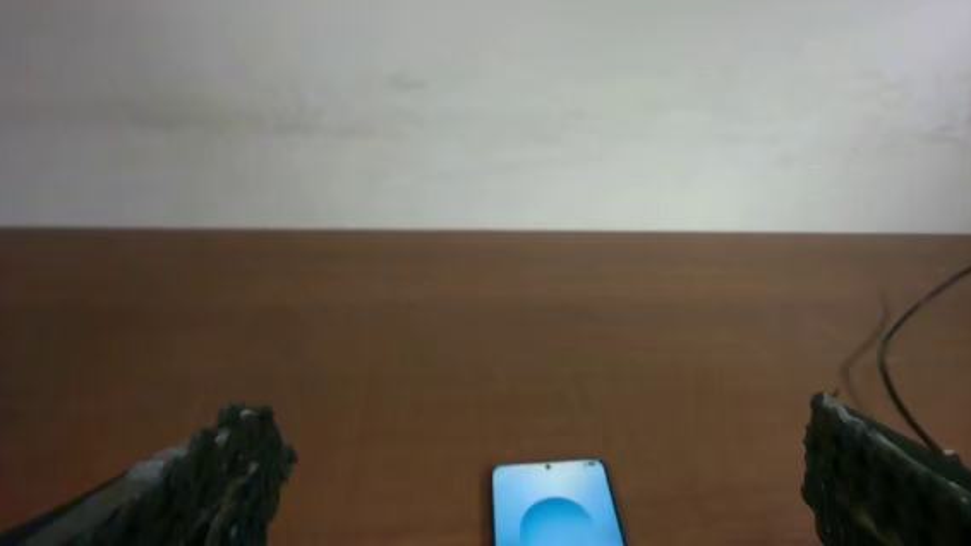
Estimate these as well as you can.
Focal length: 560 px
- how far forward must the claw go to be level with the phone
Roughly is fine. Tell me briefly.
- Close to 17 centimeters.
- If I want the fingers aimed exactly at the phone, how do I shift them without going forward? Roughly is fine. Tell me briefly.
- The offset is 0 centimeters to the right and 22 centimeters down.
